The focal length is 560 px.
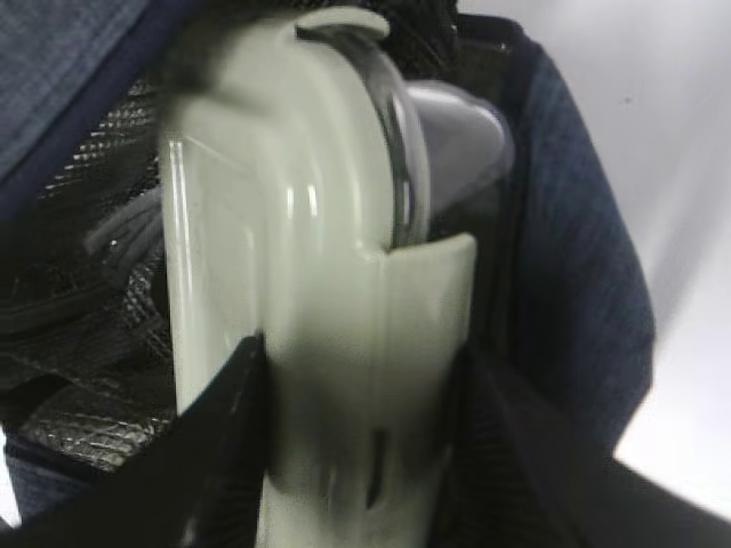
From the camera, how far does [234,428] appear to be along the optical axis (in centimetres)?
8.2

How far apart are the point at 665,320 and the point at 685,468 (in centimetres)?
5.8

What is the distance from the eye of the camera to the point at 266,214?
0.104 meters

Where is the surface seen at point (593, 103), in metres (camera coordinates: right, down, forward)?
(0.097, -0.065, 0.244)

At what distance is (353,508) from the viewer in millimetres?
108

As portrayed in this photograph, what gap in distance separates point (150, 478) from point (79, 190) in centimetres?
12.9

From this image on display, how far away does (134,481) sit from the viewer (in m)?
0.069

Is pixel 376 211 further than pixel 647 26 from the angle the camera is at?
No

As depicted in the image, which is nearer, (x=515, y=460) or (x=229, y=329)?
(x=515, y=460)

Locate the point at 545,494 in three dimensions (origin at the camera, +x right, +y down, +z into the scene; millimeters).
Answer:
(21, 28, 66)

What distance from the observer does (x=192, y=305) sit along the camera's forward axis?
153 mm

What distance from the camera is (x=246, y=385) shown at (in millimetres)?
93

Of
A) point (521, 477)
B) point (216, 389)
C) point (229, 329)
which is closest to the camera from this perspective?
point (521, 477)

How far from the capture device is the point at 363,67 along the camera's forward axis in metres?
0.096

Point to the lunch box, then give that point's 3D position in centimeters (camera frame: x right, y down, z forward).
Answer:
(331,341), at (-0.6, 1.5, 9.8)

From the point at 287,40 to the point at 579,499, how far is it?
86 millimetres

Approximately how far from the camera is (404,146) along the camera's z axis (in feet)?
0.306

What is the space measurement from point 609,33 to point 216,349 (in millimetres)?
210
